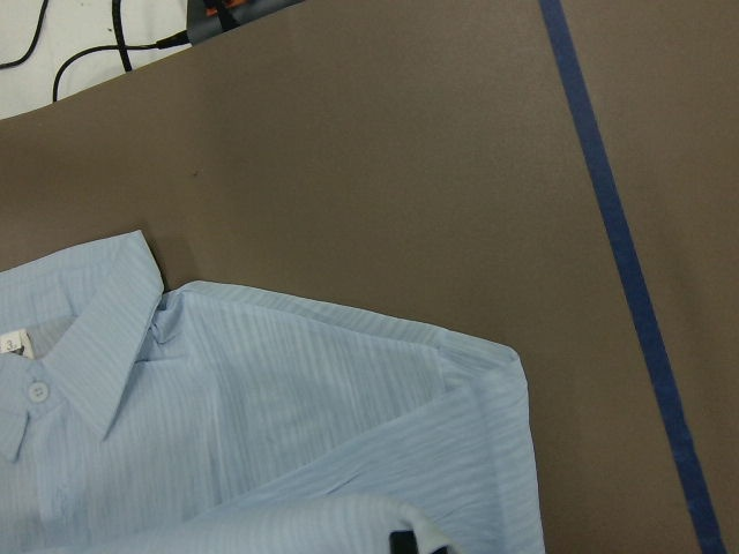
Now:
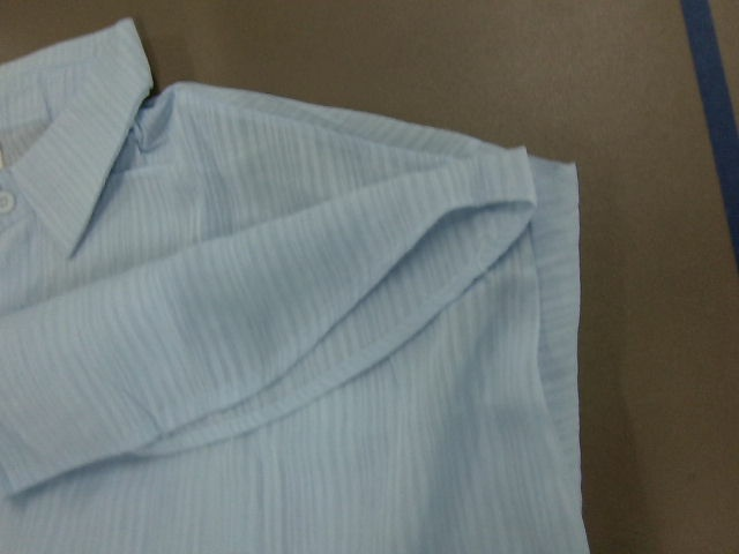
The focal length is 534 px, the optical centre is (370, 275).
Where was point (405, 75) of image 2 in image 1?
[380, 273]
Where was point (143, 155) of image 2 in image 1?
[160, 346]
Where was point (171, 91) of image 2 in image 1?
[180, 293]
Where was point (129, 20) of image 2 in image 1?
[138, 232]
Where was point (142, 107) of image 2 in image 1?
[157, 311]
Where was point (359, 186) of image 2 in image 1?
[350, 371]
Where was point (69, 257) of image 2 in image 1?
[103, 440]
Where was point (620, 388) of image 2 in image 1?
[583, 539]
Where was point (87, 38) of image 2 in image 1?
[100, 243]
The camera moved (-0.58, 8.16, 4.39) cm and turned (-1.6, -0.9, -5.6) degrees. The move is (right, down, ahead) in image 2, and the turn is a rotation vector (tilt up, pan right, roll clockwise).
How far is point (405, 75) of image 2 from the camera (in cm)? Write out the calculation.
Match in image 1: (380, 273)
Lens distortion: small
With the camera's turn undone = (380, 273) rotated by (1.6, 0.9, 5.6) degrees = (389, 259)
Disparity in y = 259 - 75 = 184 px
Pixels from centre = 259 - 275 = -16 px
Depth = (focal length · move down - pixels from centre · move ahead) / disparity = (534 · 8.16 - (-16) · 4.39) / 184 = (4357.44 - (-70.24)) / 184 = 4427.68 / 184 = 24.1 cm
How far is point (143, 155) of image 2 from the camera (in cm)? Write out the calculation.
Match in image 1: (160, 346)
Lens distortion: small
With the camera's turn undone = (160, 346) rotated by (1.6, 0.9, 5.6) degrees = (165, 310)
Disparity in y = 310 - 155 = 155 px
Pixels from centre = 310 - 275 = 35 px
Depth = (focal length · move down - pixels from centre · move ahead) / disparity = (534 · 8.16 - 35 · 4.39) / 155 = (4357.44 - 153.65) / 155 = 4203.79 / 155 = 27.1 cm
